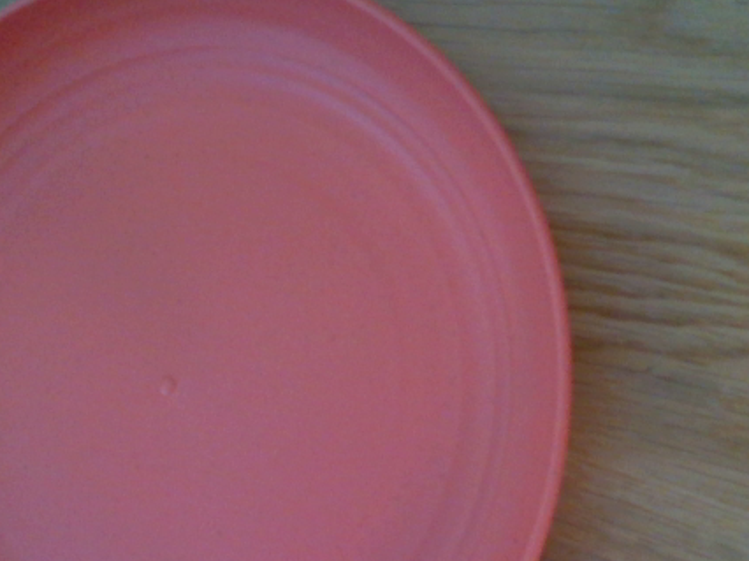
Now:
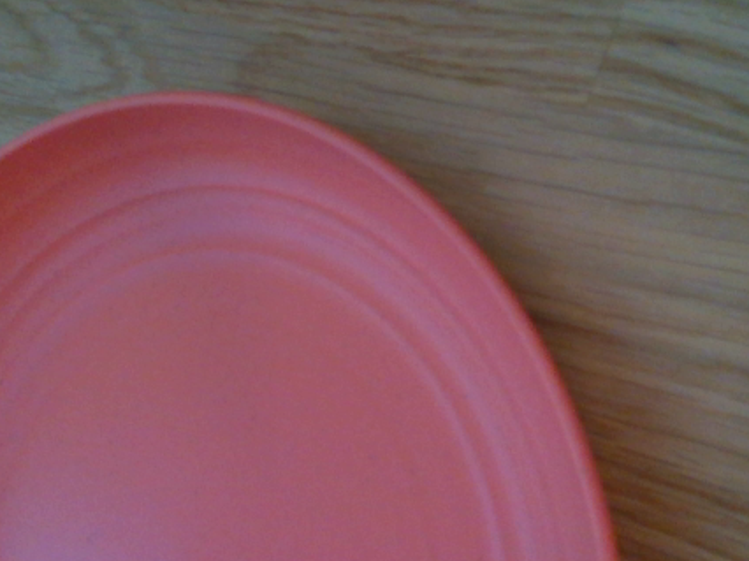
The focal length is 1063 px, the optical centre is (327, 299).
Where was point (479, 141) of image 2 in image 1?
out of view
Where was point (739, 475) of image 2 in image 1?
[618, 213]
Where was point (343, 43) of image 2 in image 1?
out of view
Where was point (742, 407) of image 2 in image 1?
[617, 165]
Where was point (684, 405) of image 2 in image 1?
[575, 170]
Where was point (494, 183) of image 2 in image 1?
[416, 30]
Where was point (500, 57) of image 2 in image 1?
out of view
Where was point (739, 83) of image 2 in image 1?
out of view
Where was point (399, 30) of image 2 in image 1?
out of view
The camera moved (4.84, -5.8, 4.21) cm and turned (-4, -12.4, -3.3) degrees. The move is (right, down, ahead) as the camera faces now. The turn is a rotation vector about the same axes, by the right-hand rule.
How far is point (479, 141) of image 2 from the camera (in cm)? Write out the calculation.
In image 1: out of view, so can't triangulate
Estimated depth ≈ 20.2 cm
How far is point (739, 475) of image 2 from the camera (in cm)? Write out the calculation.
In image 1: (618, 213)
Lens distortion: small
Corrected for the turn = (618, 213) rotated by (4, 12.4, 3.3) degrees = (896, 152)
Disparity in y = 152 - 475 = -323 px
Pixels from centre = 152 - 299 = -147 px
Depth = (focal length · move down - pixels from centre · move ahead) / disparity = (1063 · (-5.8) - (-147) · 4.21) / (-323) = (-6165.4 - (-618.87)) / (-323) = -5546.53 / (-323) = 17.2 cm
